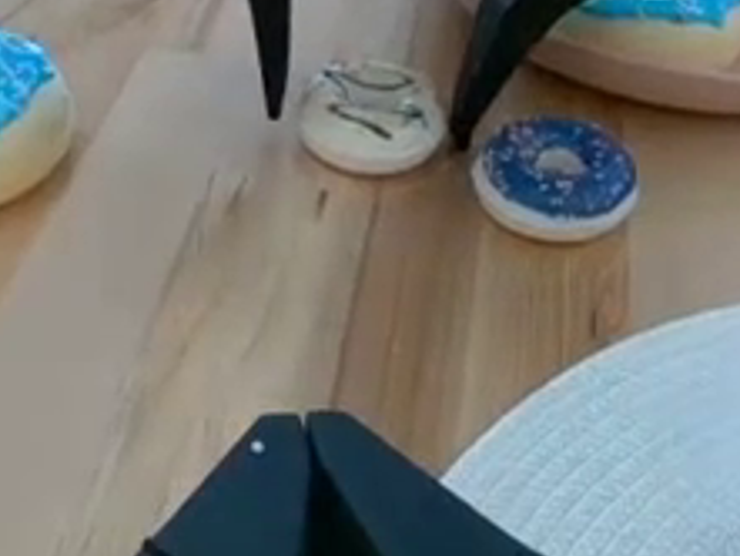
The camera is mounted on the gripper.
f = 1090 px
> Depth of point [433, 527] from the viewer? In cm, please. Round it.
about 8 centimeters
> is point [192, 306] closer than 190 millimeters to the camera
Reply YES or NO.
NO
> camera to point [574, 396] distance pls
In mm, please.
about 286 millimeters
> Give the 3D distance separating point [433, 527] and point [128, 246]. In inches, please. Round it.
about 10 inches
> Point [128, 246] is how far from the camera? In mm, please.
about 316 millimeters
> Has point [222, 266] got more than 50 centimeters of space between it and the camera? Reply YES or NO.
NO
